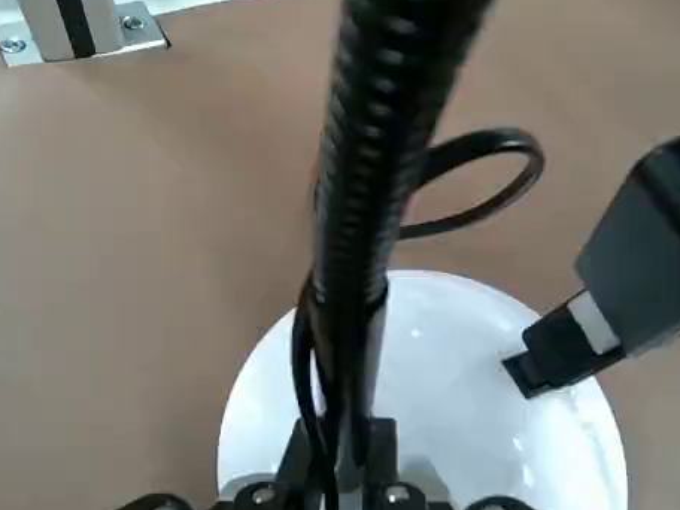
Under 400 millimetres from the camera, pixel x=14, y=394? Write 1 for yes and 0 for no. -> 1
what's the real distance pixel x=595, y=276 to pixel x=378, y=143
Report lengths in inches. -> 4 inches
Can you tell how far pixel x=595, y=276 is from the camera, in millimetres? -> 137 millimetres
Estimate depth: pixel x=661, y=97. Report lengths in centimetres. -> 35 centimetres
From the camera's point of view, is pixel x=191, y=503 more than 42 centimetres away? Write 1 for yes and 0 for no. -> 0
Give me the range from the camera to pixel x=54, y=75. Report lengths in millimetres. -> 301 millimetres
